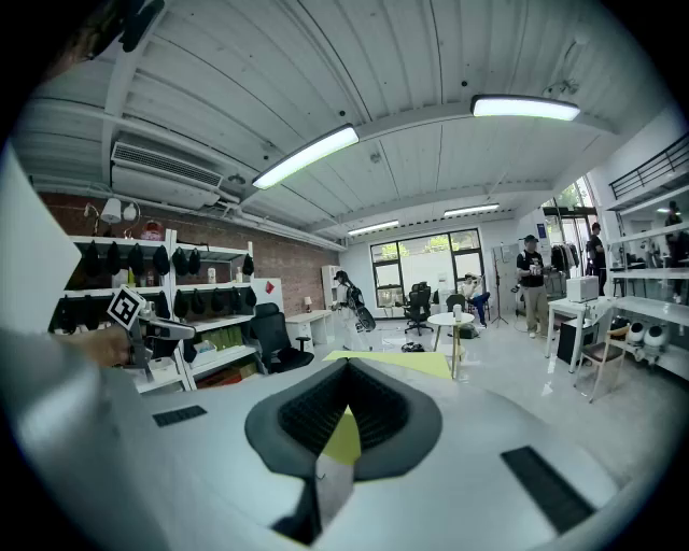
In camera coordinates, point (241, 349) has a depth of 244 cm.
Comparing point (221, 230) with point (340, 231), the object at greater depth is point (340, 231).
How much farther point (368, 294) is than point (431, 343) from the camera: 376 cm.
